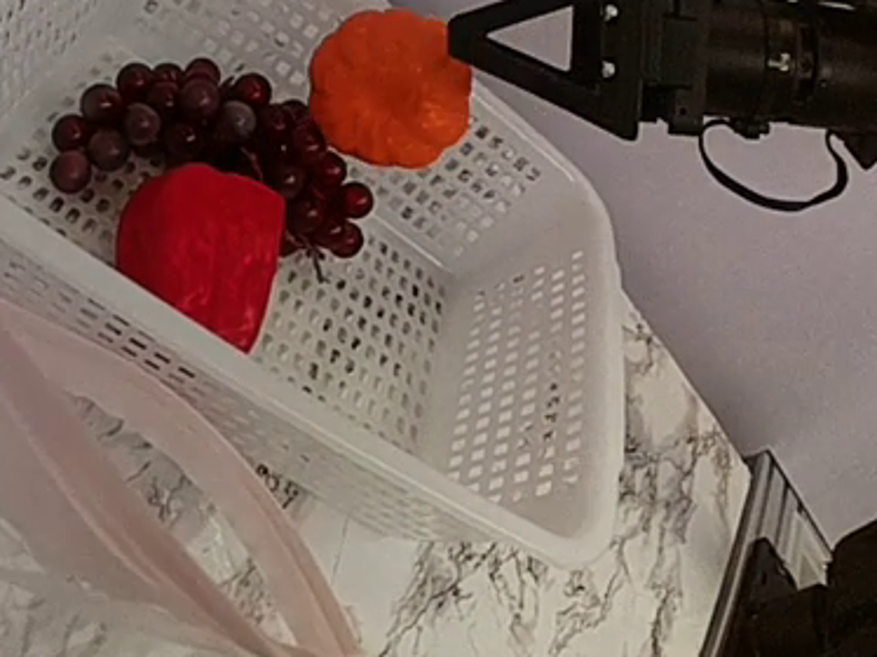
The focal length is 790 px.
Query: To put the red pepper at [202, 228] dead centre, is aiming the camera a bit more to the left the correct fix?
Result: yes
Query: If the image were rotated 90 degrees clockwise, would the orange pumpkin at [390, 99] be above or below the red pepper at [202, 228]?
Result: below
